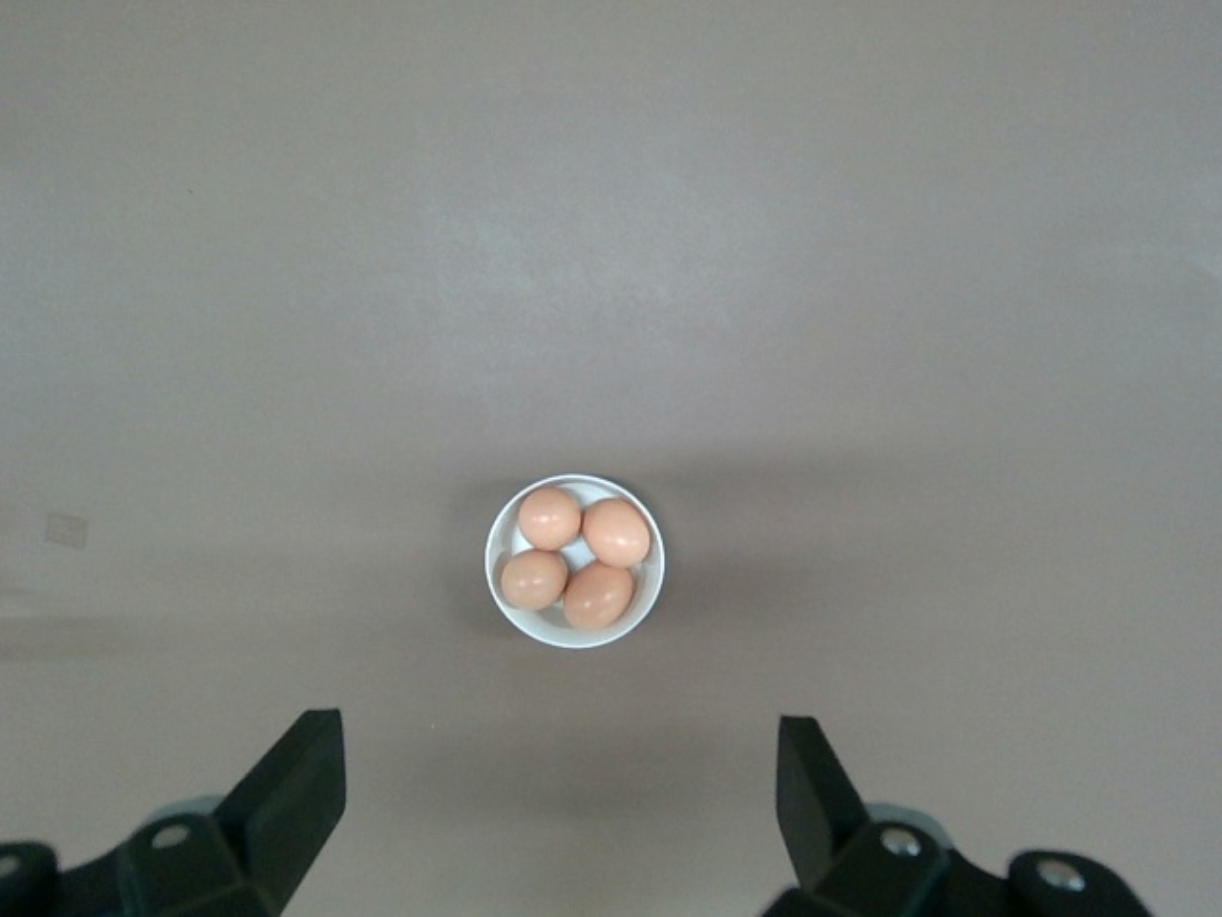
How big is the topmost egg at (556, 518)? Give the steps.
True span ≈ 4.2 cm
Edges: (518, 518), (581, 518)
Span in the image = 581 − 518 = 63 px
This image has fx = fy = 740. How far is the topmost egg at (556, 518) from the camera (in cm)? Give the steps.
Depth = focal length × true span / span in the image = 740 × 4.2 / 63 = 49.3 cm
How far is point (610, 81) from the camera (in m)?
0.49
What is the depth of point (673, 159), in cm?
49.9
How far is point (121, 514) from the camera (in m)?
0.53
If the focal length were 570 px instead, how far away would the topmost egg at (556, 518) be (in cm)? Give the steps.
Depth = focal length × true span / span in the image = 570 × 4.2 / 63 = 38.0 cm
